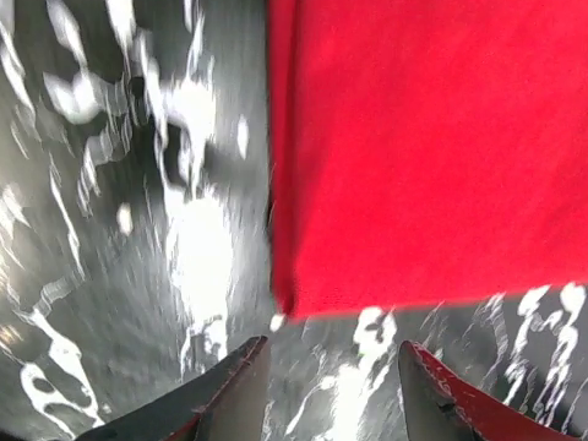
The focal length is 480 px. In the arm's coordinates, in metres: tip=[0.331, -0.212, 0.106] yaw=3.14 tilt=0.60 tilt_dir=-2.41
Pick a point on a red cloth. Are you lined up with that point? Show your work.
Red cloth: at (453, 126)
Going straight down, the gripper lands at: (245, 248)
Gap right in the image ~ 0.091 m
Gap up in the image ~ 0.053 m
Image right, in the arm's axes = (cos(yaw), sin(yaw)) = (cos(3.14), sin(3.14)) = (-1.000, 0.002)
Image up, in the arm's axes = (-sin(yaw), cos(yaw)) = (-0.002, -1.000)
Move = gap right * image right + gap up * image up = 0.091 * (-1.000, 0.002) + 0.053 * (-0.002, -1.000) = (-0.091, -0.053) m
Target = tip + move = (0.331, -0.212) + (-0.091, -0.053) = (0.240, -0.265) m
Length of the move = sqrt((-0.091)**2 + (-0.053)**2) = 0.105 m
Lined up (within 0.02 m)? 0.105 >= 0.02, so no
